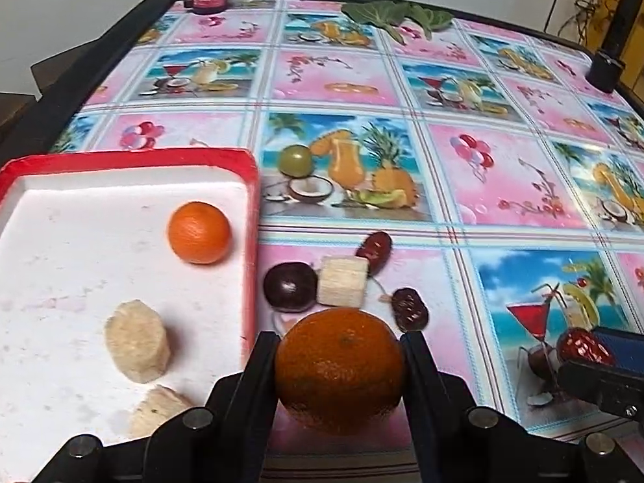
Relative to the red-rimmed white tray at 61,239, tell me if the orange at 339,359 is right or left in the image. right
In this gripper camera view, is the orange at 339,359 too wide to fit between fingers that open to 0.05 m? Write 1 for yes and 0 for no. 0
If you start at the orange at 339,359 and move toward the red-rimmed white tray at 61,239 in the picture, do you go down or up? up
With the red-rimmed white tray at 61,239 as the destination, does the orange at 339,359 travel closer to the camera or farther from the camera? farther
